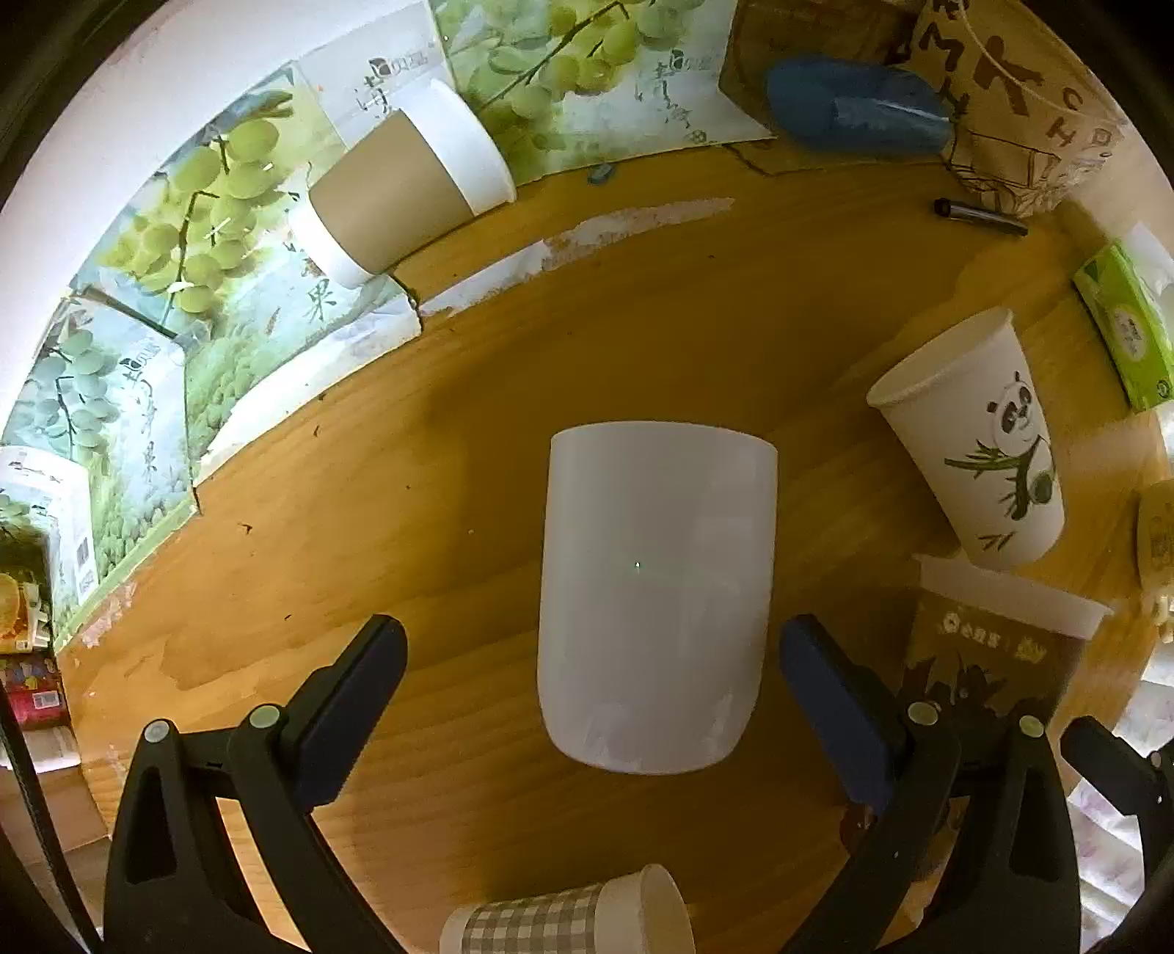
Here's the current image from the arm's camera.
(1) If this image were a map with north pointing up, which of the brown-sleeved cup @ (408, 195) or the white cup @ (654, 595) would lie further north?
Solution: the brown-sleeved cup
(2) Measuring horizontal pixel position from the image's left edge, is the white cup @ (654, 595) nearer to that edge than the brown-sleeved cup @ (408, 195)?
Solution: no
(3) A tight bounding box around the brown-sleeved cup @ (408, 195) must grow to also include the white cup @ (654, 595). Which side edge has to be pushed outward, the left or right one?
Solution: right
